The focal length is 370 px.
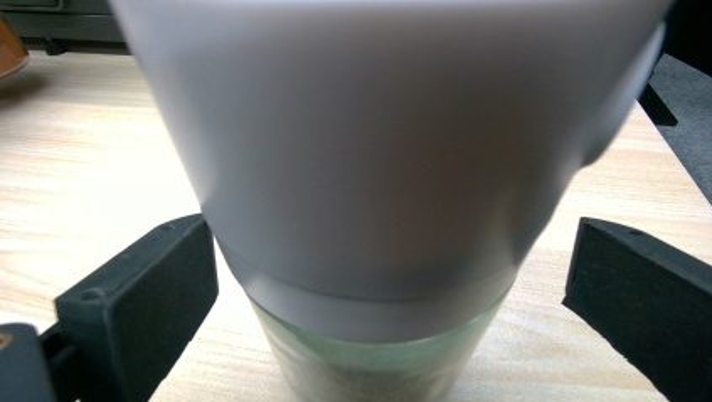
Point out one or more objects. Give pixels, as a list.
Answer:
- white cap (379, 142)

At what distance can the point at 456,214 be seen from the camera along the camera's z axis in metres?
0.058

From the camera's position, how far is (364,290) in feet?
0.225

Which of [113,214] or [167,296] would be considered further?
[113,214]

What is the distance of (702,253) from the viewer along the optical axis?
0.199 metres

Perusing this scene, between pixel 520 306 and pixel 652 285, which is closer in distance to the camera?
pixel 652 285

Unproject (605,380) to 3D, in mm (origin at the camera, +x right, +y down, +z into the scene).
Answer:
(108, 78, 157)

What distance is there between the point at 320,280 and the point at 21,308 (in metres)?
0.194

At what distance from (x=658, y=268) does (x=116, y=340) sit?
3.85 inches

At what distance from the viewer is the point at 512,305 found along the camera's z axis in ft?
0.601

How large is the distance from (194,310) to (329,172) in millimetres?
49

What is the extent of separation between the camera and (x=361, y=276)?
0.217 feet

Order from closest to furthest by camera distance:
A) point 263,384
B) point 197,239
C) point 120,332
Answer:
point 120,332
point 197,239
point 263,384

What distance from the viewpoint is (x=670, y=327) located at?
0.070 m

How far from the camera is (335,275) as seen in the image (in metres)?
0.067

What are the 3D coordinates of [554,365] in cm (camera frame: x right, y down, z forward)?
(8.9, 7.4, 16.2)

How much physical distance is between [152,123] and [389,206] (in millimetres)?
289

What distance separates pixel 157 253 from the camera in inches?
2.66
